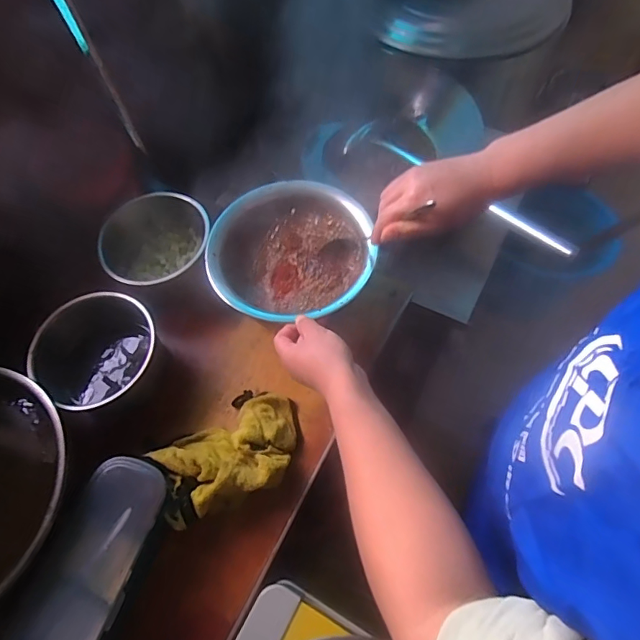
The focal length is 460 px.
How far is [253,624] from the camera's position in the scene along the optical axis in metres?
0.441

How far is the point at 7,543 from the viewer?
1.603 ft

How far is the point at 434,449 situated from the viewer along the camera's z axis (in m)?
1.118

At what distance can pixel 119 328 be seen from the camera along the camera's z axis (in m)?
0.638

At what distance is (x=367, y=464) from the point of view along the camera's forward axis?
14.50 inches

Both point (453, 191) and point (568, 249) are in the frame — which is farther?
point (568, 249)

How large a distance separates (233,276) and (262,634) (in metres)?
0.387

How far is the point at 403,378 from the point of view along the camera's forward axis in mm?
1164

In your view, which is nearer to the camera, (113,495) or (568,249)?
(113,495)

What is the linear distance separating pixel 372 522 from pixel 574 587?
145 mm

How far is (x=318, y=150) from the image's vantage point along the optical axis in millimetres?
1003

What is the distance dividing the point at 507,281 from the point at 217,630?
3.456 feet

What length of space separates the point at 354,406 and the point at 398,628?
16.8cm

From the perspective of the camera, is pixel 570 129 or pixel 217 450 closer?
pixel 570 129

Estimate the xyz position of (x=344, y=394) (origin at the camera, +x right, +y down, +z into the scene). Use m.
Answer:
(0.022, 0.068, 0.417)

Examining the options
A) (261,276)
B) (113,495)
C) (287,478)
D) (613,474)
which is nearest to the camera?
(613,474)

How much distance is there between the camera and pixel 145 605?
490 mm

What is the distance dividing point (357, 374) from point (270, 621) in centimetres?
25.2

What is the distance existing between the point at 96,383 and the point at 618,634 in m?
0.582

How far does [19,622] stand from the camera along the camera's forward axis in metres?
0.443

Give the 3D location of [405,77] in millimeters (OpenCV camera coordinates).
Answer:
(174, -497, 938)

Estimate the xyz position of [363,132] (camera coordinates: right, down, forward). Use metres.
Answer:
(0.078, -0.338, 0.826)

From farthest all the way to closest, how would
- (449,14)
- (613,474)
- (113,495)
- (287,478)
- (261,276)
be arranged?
1. (449,14)
2. (261,276)
3. (287,478)
4. (113,495)
5. (613,474)
